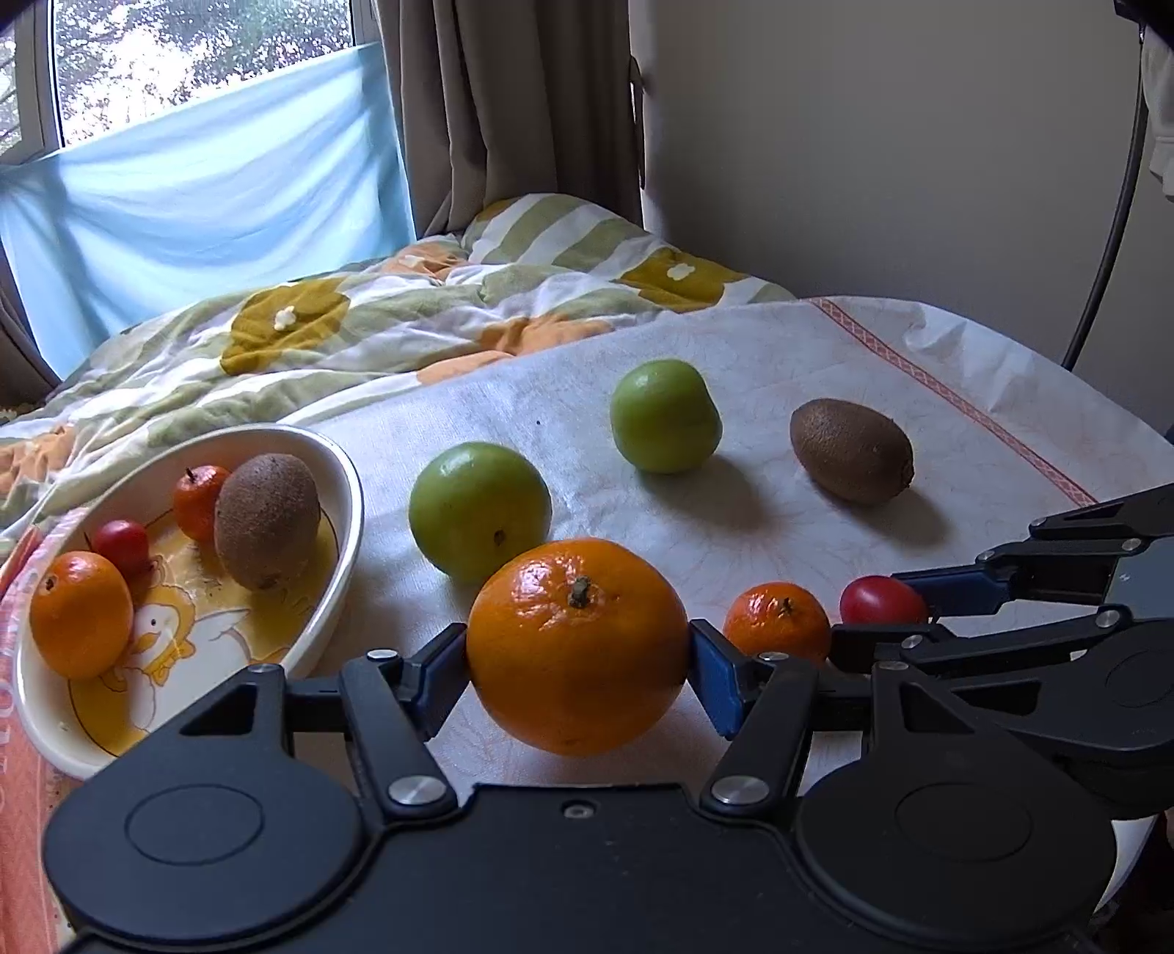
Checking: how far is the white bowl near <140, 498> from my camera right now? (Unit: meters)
about 0.232 meters

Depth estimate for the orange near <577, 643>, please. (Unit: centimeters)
about 12.0 centimeters

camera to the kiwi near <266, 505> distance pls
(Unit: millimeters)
about 193 millimeters

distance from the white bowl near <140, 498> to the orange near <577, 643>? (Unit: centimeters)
about 26.9 centimeters

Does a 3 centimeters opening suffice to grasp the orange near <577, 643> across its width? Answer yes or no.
no

